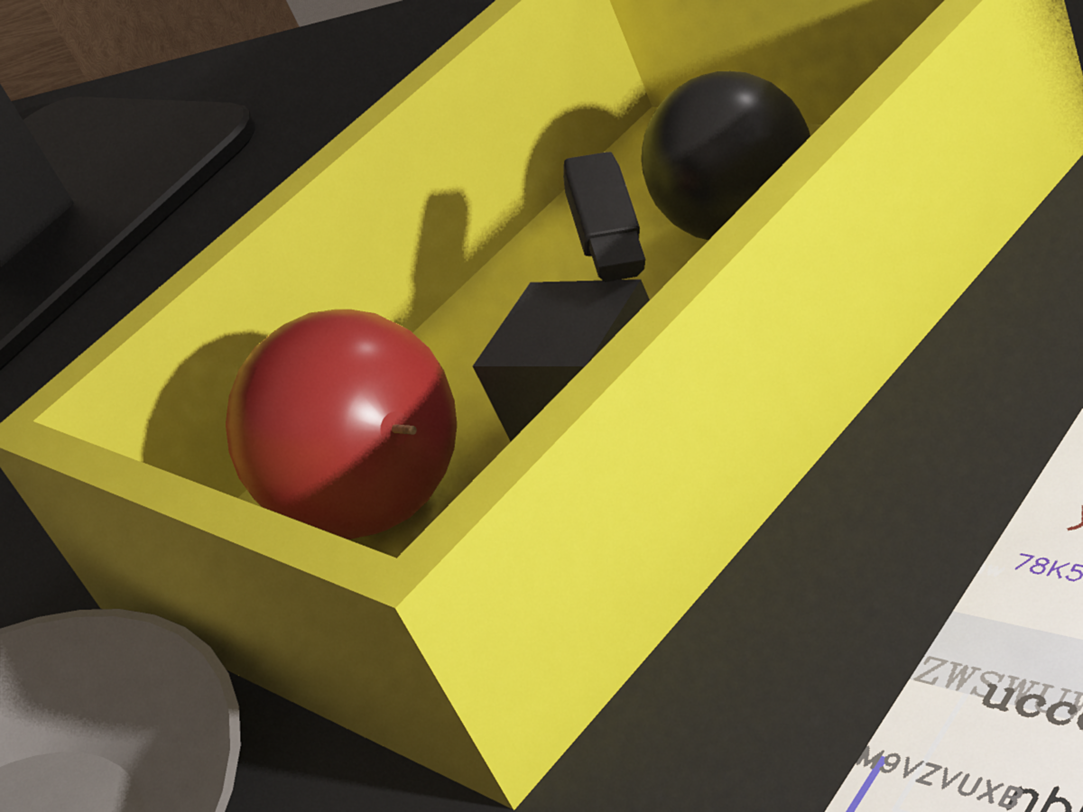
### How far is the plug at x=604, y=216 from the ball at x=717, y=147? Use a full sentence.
The distance separating the plug at x=604, y=216 and the ball at x=717, y=147 is roughly 2.0 in.

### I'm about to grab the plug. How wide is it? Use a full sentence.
To grasp the plug, the gripper must open about 0.7 in.

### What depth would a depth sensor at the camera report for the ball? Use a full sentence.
The camera is separated from the ball by 24.4 in.

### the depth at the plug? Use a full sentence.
The photo places the plug at a depth of 23.4 in.

